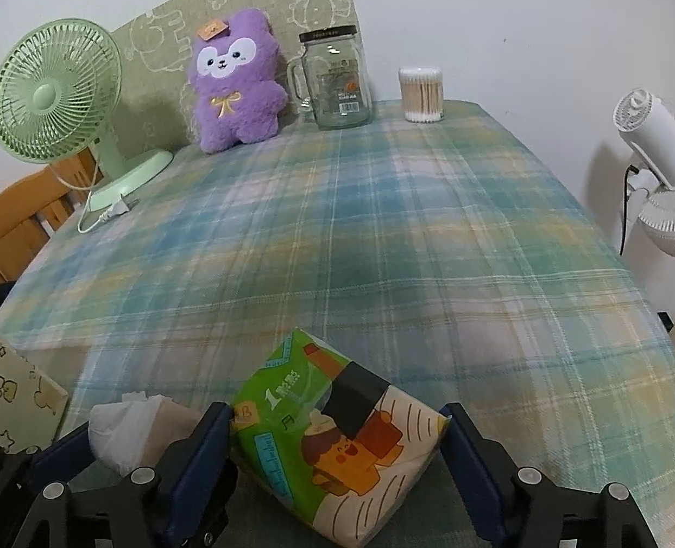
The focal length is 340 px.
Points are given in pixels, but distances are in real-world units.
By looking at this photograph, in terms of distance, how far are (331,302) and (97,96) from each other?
42.9cm

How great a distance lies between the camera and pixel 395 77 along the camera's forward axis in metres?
0.46

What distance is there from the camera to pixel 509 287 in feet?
0.55

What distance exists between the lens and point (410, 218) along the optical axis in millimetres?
229

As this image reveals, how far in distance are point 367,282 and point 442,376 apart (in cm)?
7.1

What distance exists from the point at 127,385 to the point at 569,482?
23.2cm

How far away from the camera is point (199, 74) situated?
1.285 ft

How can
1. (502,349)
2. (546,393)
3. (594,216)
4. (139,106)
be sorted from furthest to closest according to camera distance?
(594,216) > (139,106) > (502,349) > (546,393)

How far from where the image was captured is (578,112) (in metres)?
0.44

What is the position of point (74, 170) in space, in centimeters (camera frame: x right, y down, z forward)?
(-53.4, -23.8, 51.0)

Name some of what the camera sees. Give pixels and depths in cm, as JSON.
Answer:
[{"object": "green printed tissue pack", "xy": [333, 437], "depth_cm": 9.7}, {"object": "table", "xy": [393, 219], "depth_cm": 23.2}]

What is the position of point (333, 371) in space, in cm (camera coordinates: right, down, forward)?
(-0.2, 3.4, 11.4)

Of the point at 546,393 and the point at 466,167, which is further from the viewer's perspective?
the point at 466,167

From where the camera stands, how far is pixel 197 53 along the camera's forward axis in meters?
0.39

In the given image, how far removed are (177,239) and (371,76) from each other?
38.8 centimetres

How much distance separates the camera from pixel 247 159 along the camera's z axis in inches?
15.27

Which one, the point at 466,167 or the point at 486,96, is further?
the point at 486,96

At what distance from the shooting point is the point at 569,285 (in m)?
0.16
